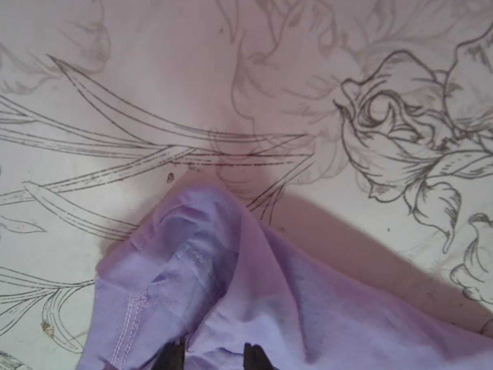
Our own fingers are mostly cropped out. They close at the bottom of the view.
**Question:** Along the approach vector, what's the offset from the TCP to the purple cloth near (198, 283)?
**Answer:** 0.033 meters.

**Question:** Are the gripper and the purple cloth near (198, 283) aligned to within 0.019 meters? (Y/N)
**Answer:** Y.

